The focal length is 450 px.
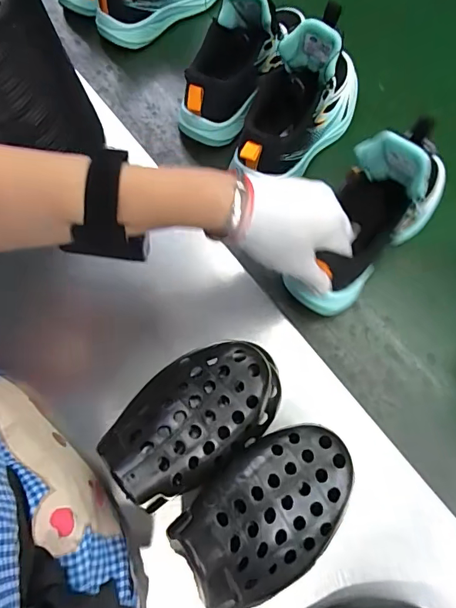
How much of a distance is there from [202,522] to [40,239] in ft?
0.677

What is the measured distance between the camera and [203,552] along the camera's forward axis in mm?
263

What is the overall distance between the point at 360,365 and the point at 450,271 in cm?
13.9

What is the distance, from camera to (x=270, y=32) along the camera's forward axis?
1.401ft

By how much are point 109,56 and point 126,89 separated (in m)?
0.056

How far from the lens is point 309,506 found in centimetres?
29.9

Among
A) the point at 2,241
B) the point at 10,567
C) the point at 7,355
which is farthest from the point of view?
the point at 7,355

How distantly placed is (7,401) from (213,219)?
8.49 inches

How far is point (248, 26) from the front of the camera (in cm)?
44.6

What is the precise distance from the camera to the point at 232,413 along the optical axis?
0.314 m

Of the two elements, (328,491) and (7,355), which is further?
(7,355)

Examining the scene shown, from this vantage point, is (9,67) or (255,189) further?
(9,67)

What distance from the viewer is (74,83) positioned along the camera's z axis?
0.414m

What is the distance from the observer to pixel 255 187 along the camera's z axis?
12.35 inches

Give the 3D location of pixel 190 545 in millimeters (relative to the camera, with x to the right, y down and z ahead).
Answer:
(-22, 135, 264)

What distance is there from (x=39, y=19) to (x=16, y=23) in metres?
0.028

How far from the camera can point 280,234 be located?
0.316 m

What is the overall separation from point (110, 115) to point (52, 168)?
0.841 ft

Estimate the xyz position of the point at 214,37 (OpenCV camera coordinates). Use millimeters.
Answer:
(-14, -271, 432)

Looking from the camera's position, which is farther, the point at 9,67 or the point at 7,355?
the point at 7,355

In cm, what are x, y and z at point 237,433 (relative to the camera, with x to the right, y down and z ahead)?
(0.6, 8.6, 31.1)

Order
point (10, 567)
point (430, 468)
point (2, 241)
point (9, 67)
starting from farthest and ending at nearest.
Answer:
point (430, 468), point (9, 67), point (2, 241), point (10, 567)

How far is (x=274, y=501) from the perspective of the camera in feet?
0.964
